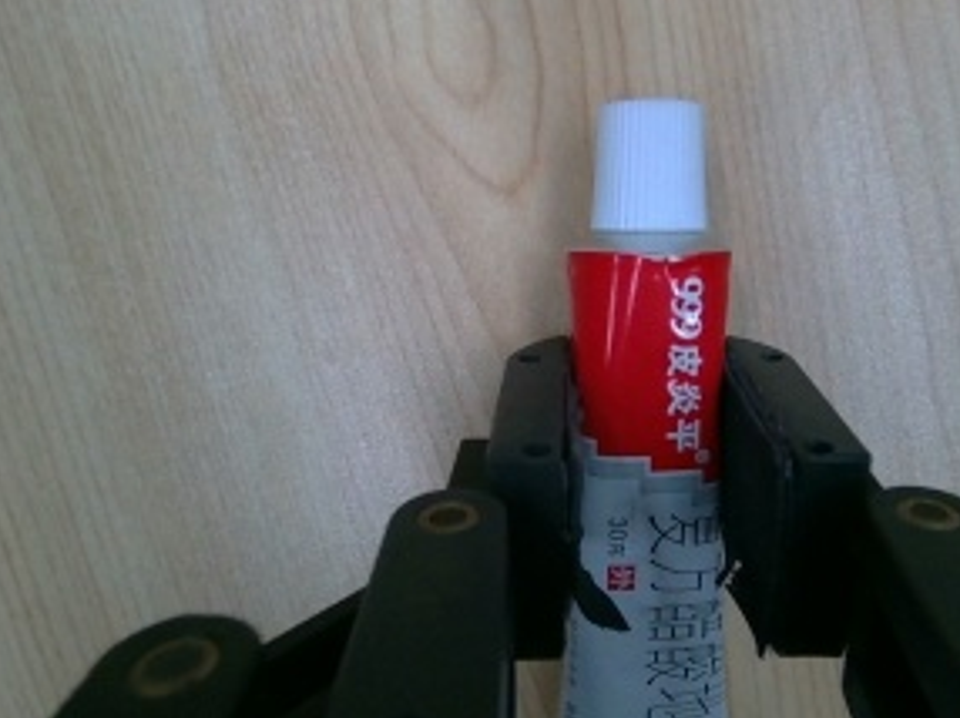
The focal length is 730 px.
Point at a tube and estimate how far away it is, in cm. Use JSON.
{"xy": [649, 535], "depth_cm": 8.3}
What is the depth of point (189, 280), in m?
0.106
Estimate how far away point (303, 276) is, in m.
0.106
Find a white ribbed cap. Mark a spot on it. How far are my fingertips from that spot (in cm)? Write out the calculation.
Where the fingertips would meet: pixel (640, 388), depth ≈ 11.2 cm
White ribbed cap: pixel (649, 176), depth ≈ 8.0 cm
Ahead = object depth - fingertip depth = 8.0 - 11.2 = -3.2 cm
Right of the fingertips ≈ -0.1 cm
Down from the fingertips ≈ -2.5 cm
Distance = √(ahead² + right² + down²) = √((-3.2)² + (-0.1)² + (-2.5)²) = 4.1 cm
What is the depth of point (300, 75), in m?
0.103
